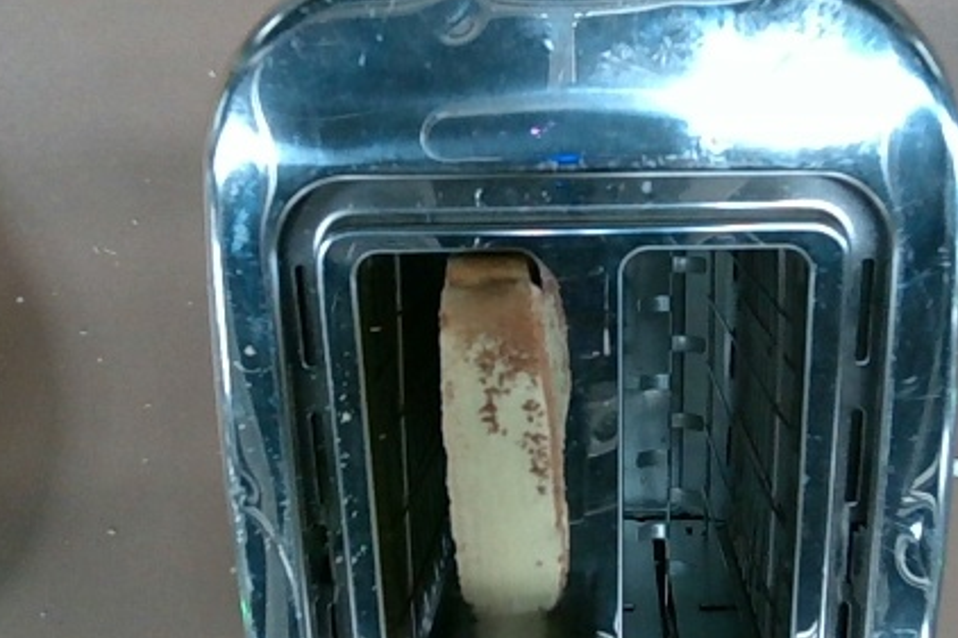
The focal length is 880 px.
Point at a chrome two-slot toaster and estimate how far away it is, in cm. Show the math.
Pixel: (709, 130)
Endpoints: (216, 309), (954, 361)
Apparent size = √((954 - 216)² + (361 - 309)²) = 740 px
True size ≈ 14.7 cm
Depth = focal length × true size / apparent size = 880 × 14.7 / 740 = 17.5 cm
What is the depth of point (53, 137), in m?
0.35
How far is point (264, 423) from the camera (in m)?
0.18
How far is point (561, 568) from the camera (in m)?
0.15
